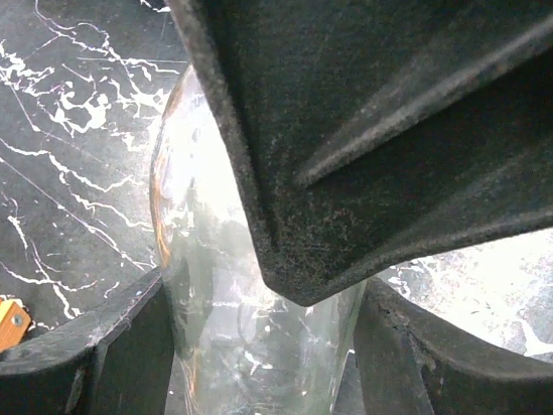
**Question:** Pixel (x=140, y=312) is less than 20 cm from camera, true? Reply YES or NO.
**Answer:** YES

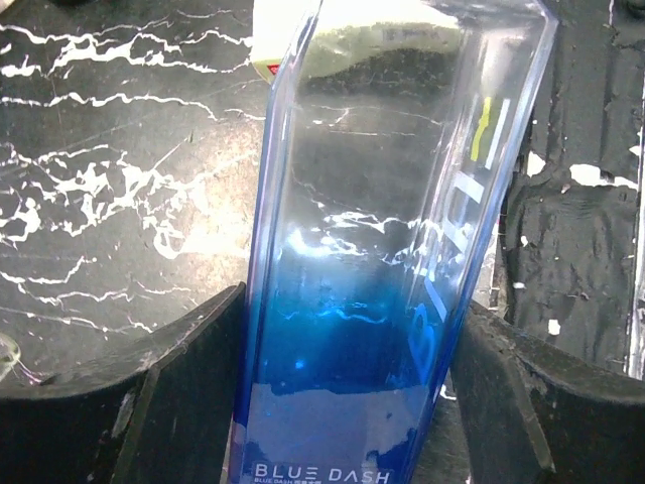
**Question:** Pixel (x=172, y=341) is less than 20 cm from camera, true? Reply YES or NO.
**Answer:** YES

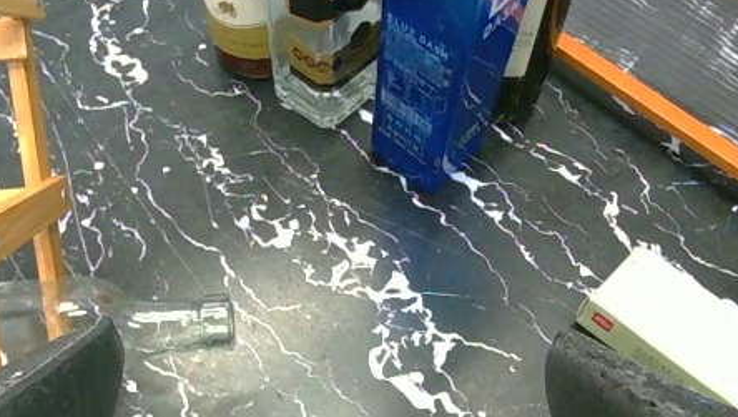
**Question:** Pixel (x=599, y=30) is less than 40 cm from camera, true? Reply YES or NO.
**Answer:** NO

